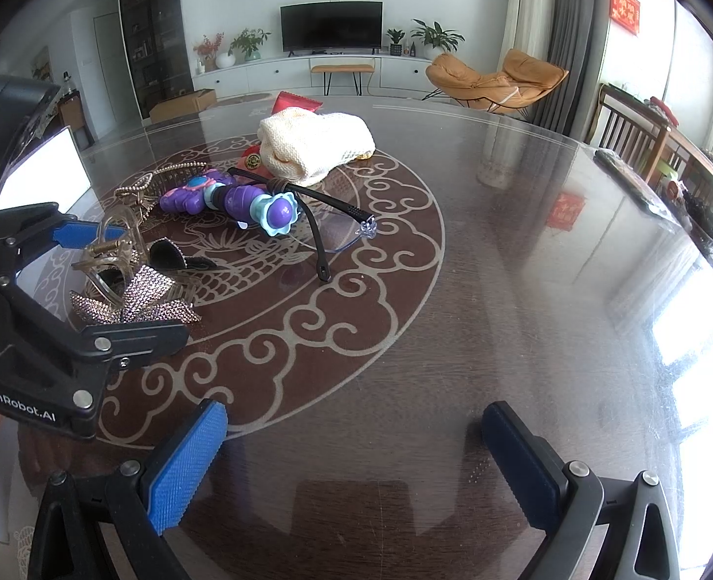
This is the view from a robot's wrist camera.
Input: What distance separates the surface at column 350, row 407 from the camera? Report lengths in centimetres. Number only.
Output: 12.1
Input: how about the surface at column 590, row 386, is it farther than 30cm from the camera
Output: no
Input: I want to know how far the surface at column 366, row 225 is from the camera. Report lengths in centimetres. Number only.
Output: 18.6
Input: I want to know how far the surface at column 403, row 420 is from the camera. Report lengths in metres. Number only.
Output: 0.118
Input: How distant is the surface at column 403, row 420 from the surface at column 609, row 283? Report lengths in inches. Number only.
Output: 7.8
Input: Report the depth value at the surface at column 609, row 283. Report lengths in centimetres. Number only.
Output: 17.7
